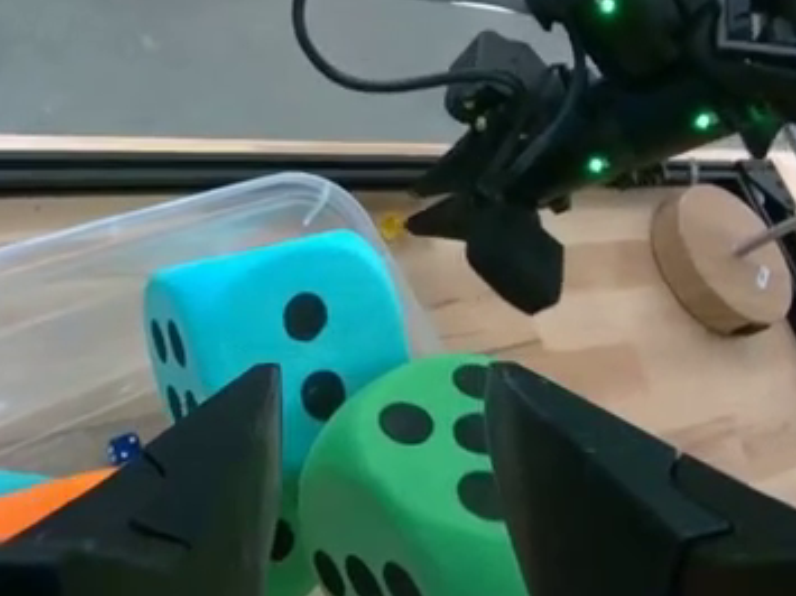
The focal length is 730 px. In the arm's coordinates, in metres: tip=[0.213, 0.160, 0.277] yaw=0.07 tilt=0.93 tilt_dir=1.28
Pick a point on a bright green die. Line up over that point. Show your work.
Bright green die: pixel (404, 534)
Going straight down, the gripper lands at: (84, 569)
Error right in the image ≈ 0.052 m
Error up in the image ≈ -0.007 m (as if seen from straight overhead; perspective puts the point's pixel above the landing spot)
Image right, in the arm's axes = (cos(yaw), sin(yaw)) = (cos(0.07), sin(0.07)) = (0.998, 0.070)
Image up, in the arm's axes = (-sin(yaw), cos(yaw)) = (-0.070, 0.998)
Move = error right × image right + error up × image up = 0.052 × (0.998, 0.070) + (-0.007) × (-0.070, 0.998) = (0.052, -0.003) m
Goal = tip + move = (0.213, 0.160) + (0.052, -0.003) = (0.265, 0.157) m
Distance to move = √(0.052² + (-0.003)²) = 0.052 m
Lined up already (within 0.02 m)? 0.052 ≥ 0.02, so no
